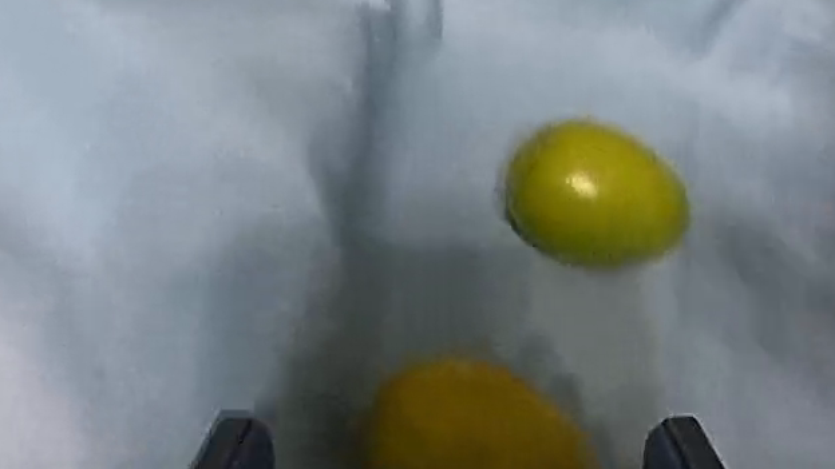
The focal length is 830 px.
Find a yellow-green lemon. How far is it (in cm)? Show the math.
Pixel: (590, 195)
Endpoints: (597, 123), (597, 266)
Size in pixels = 266 - 123 = 143 px
True size ~ 3.2 cm
Depth = focal length * true size / size in pixels = 830 * 3.2 / 143 = 18.6 cm
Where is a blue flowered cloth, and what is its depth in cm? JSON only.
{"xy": [70, 32], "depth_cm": 16.3}
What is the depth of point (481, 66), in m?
0.22
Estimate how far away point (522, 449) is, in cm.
13.6
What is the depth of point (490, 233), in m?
0.19
